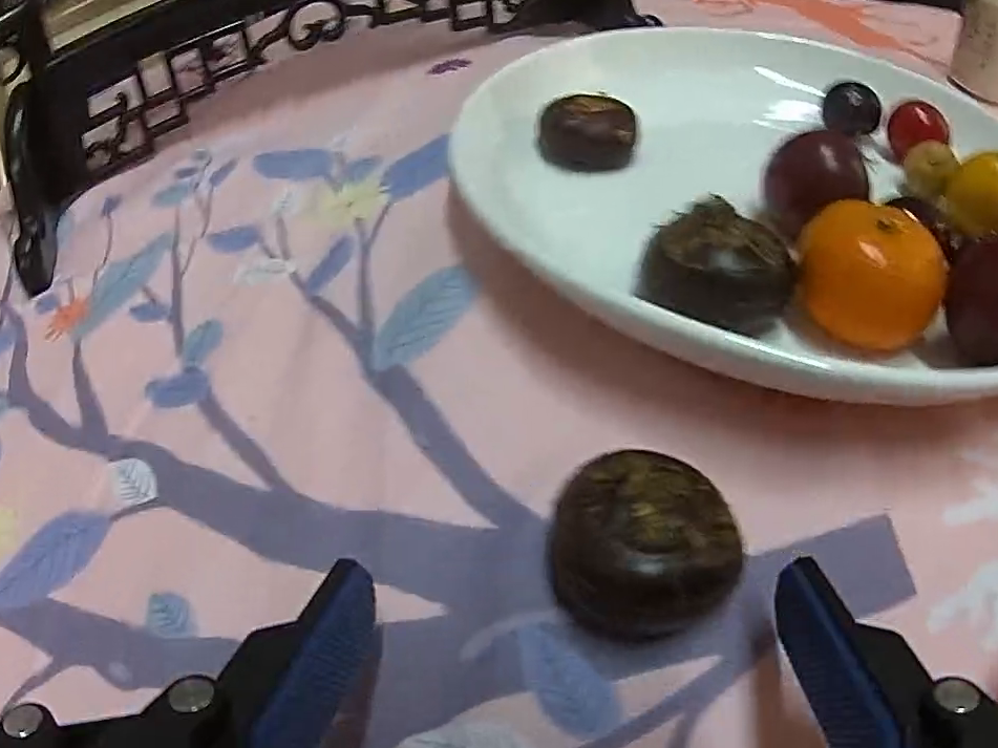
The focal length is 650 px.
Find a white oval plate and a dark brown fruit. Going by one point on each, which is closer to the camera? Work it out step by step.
White oval plate: at (717, 95), depth ≈ 28.7 cm
Dark brown fruit: at (646, 546), depth ≈ 11.8 cm
Depths: 11.8 < 28.7
Closer to the camera: dark brown fruit
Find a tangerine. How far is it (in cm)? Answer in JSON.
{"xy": [874, 271], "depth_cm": 15.3}
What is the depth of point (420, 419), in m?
0.17
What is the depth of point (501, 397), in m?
0.17
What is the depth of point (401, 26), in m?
0.35
